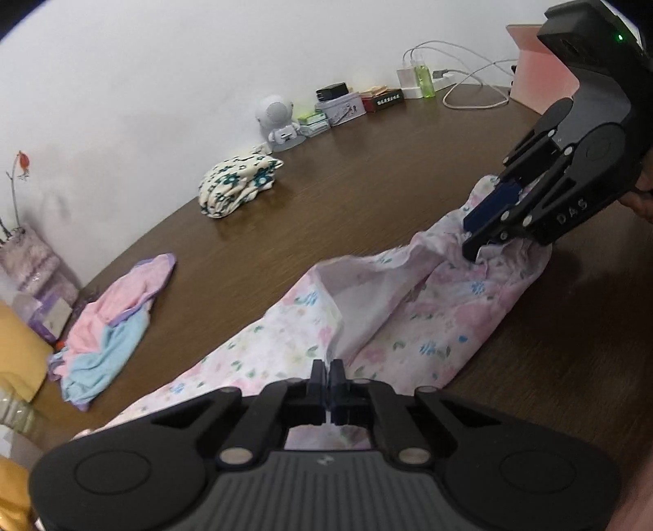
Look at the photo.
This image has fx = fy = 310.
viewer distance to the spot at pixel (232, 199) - 45.2 cm
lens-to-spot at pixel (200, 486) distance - 4.6 cm
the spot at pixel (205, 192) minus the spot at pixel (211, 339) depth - 17.8 cm
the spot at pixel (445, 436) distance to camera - 6.7 cm
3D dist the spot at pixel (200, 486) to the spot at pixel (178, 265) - 41.4 cm
